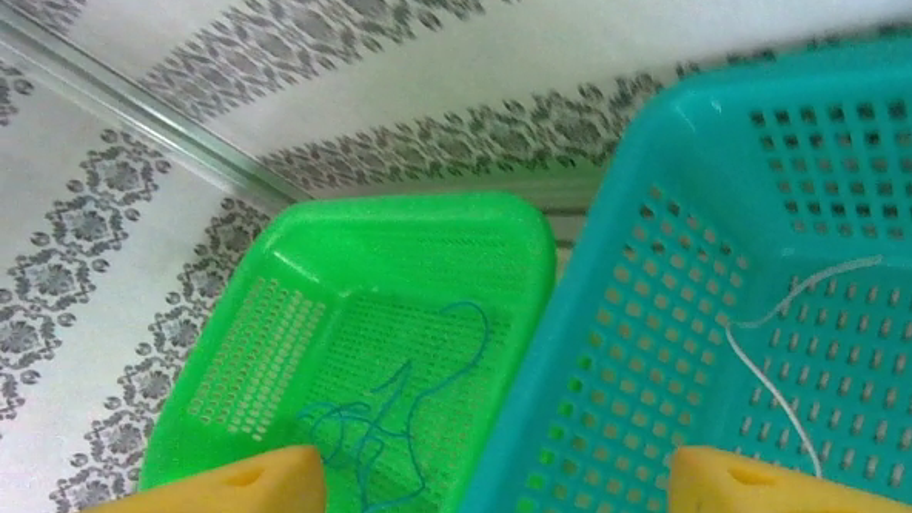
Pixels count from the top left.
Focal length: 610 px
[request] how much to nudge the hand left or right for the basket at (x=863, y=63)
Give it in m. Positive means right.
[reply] 0.135
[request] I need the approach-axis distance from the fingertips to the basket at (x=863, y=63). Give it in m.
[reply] 0.156
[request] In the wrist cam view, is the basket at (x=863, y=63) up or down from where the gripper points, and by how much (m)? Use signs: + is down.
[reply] -0.038
